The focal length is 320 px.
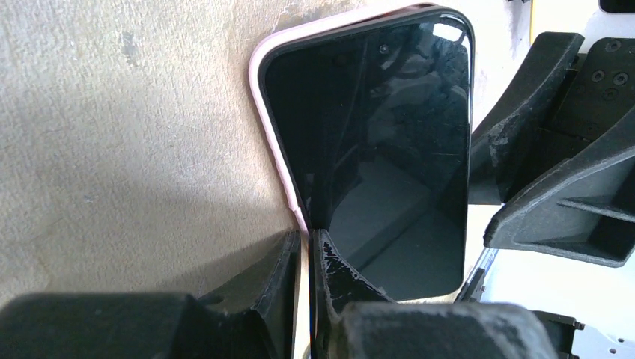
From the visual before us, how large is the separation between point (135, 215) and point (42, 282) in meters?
0.026

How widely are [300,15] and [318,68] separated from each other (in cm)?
3.0

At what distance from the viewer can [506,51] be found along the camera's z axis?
408 mm

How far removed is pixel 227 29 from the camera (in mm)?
106

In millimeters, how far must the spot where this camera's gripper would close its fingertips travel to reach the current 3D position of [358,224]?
25

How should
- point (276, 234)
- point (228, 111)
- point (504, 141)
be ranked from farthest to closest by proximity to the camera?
point (504, 141) > point (276, 234) > point (228, 111)

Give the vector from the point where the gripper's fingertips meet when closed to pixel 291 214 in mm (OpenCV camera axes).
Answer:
(-7, -10, 2)

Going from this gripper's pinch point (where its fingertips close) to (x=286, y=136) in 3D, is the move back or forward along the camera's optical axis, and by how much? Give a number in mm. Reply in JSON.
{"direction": "back", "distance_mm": 23}

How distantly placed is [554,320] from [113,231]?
1.759 ft

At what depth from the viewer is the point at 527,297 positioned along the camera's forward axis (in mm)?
729

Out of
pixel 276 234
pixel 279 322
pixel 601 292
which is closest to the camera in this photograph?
pixel 279 322

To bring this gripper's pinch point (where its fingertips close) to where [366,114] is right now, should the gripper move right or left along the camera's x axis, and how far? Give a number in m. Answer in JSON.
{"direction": "right", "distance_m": 0.025}

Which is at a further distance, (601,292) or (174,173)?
(601,292)

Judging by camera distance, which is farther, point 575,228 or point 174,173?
point 575,228

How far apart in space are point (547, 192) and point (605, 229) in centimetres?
5.4

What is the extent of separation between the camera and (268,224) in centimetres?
13.9

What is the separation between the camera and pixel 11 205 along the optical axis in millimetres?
73

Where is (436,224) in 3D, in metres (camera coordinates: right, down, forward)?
(0.057, 0.021, 0.160)

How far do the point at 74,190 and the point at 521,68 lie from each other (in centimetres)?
21.4

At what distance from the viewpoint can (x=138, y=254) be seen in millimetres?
98

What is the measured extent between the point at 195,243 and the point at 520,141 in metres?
0.173

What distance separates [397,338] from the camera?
0.101 feet

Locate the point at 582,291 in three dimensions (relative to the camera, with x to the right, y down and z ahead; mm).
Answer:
(533, 223, 651)

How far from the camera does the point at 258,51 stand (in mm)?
115

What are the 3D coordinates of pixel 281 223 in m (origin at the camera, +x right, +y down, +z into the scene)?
(-0.019, 0.018, 0.146)

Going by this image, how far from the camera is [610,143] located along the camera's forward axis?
131mm
